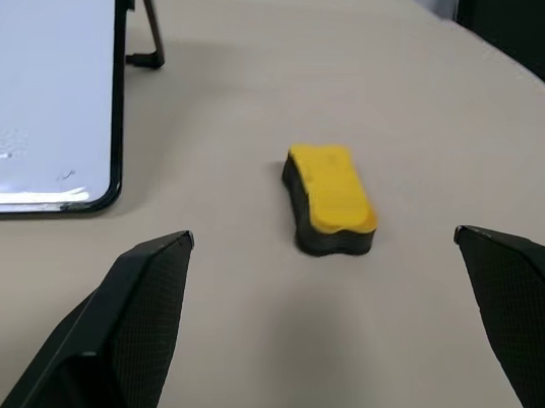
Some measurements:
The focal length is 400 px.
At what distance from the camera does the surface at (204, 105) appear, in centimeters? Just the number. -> 30.0
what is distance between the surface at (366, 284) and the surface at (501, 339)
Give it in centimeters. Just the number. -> 11.1
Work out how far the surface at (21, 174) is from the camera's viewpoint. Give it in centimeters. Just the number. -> 19.3
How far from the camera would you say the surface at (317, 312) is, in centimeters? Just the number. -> 17.9
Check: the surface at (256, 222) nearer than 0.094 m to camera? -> No
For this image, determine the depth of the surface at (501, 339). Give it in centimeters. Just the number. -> 8.4
